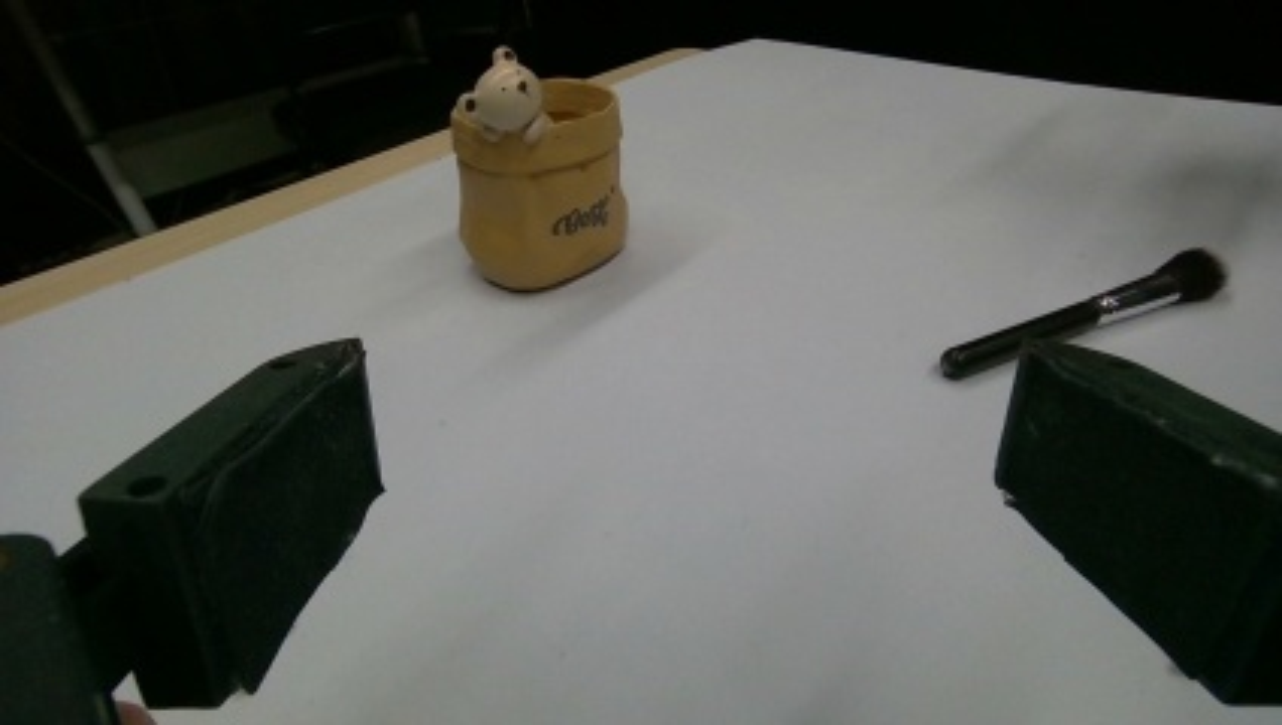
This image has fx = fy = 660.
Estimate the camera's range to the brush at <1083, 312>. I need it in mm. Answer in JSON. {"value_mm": 266}
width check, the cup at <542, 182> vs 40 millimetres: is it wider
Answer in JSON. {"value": true}
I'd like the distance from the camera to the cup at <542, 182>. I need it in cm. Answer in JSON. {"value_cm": 28.3}
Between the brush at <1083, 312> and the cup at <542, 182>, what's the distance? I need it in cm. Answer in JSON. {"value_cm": 23.1}
